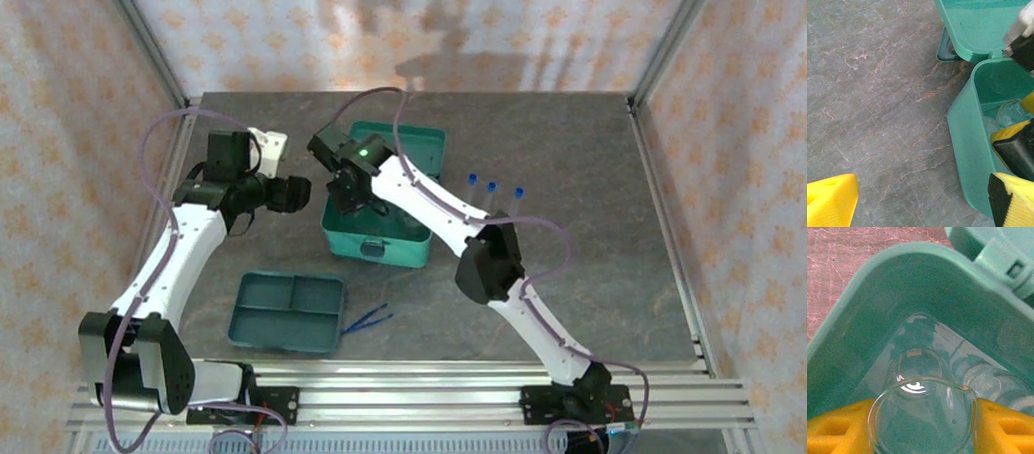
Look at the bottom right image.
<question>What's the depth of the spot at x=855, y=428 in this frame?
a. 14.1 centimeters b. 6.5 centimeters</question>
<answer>b</answer>
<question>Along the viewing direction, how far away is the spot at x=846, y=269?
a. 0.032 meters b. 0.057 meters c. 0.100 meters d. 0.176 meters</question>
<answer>d</answer>
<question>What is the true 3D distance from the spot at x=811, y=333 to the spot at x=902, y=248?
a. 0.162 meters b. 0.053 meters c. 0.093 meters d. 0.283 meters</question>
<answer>a</answer>
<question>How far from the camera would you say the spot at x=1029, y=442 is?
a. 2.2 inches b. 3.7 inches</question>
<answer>a</answer>
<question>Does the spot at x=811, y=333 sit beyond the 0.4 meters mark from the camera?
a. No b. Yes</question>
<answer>a</answer>
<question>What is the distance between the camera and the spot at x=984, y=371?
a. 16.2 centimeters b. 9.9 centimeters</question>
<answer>a</answer>
